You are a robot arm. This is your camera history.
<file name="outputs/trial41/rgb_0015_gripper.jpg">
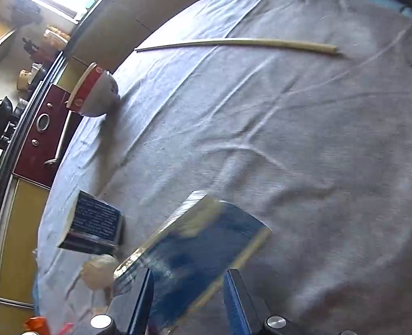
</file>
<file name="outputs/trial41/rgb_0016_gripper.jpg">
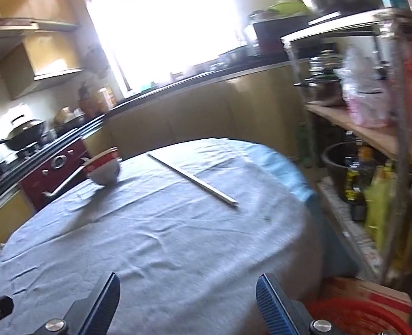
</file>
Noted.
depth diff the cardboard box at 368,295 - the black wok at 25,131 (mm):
-827
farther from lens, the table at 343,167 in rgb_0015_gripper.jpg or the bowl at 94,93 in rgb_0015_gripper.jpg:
bowl
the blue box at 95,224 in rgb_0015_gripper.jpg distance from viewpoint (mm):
279
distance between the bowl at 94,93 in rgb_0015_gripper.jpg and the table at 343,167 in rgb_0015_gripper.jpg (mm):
463
